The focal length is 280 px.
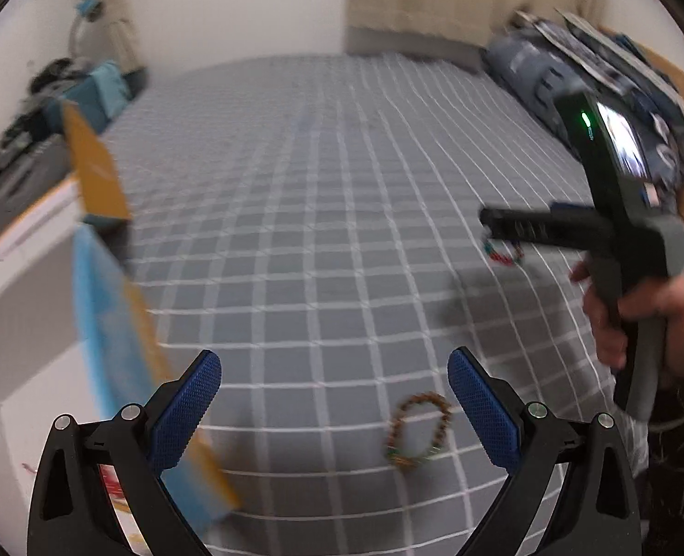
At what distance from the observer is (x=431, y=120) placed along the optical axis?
0.595 metres

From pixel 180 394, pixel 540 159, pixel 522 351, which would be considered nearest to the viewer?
pixel 180 394

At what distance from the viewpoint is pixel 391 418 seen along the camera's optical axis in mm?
205

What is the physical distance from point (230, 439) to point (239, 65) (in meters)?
1.121

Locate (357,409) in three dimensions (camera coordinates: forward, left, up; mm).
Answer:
(209, -13, -104)

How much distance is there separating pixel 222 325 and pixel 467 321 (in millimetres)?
234

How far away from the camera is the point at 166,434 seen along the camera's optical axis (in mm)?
62

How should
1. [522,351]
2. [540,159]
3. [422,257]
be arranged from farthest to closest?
[540,159], [422,257], [522,351]

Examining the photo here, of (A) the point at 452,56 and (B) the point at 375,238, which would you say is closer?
(B) the point at 375,238

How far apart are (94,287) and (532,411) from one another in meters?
0.234

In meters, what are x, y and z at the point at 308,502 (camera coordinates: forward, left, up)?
(0.160, 0.023, -0.165)

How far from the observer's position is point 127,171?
44.9 cm

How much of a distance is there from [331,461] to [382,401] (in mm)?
63

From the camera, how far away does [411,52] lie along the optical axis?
0.852 meters

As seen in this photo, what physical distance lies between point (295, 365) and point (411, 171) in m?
0.349

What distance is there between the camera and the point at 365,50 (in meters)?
0.847

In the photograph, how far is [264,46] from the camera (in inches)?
31.04

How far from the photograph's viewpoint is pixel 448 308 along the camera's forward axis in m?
0.264

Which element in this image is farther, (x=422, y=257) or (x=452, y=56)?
(x=452, y=56)

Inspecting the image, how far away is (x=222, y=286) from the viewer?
272 mm

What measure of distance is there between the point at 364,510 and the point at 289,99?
829mm

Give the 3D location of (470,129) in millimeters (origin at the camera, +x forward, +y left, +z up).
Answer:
(584, -322, 366)

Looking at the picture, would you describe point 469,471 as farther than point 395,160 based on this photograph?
No
